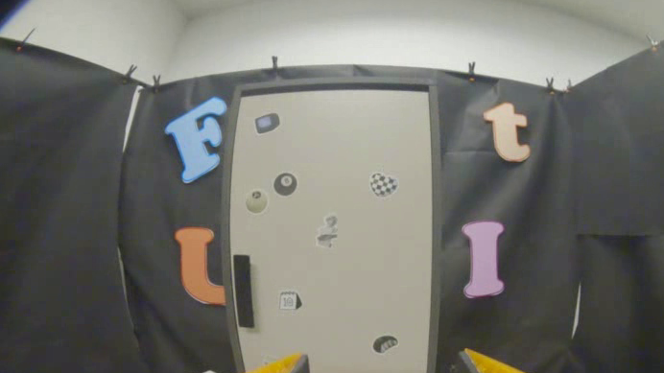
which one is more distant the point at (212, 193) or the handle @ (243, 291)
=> I'd go with the point at (212, 193).
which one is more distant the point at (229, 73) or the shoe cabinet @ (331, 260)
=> I'd go with the point at (229, 73).
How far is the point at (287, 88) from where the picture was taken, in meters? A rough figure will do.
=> That's 0.58 m.
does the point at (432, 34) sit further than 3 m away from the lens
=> Nope
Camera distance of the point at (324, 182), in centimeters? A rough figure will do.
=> Maybe 53 cm.
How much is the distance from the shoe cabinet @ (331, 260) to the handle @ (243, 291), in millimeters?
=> roughly 174 mm
